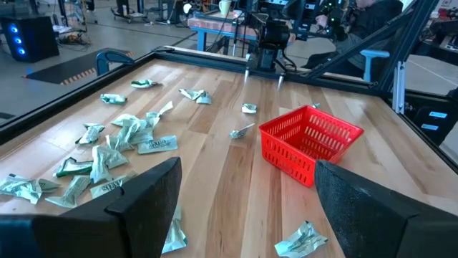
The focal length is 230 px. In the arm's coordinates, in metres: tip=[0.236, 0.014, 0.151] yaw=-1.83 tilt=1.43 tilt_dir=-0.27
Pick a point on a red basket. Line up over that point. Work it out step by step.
Red basket: pixel (305, 136)
Where the gripper would land: below the image
Error right in the image: about 0.151 m
Error up in the image: about 0.306 m
Image right, in the arm's axes = (cos(yaw), sin(yaw)) = (cos(-1.83), sin(-1.83)) = (-0.256, -0.967)
Image up, in the arm's axes = (-sin(yaw), cos(yaw)) = (0.967, -0.256)
Move = error right * image right + error up * image up = 0.151 * (-0.256, -0.967) + 0.306 * (0.967, -0.256) = (0.257, -0.224) m
New position = tip + move = (0.236, 0.014) + (0.257, -0.224) = (0.493, -0.210) m
Distance to move = sqrt(0.257^2 + (-0.224)^2) = 0.341 m
Already lined up (within 0.02 m)? 0.341 >= 0.02, so no
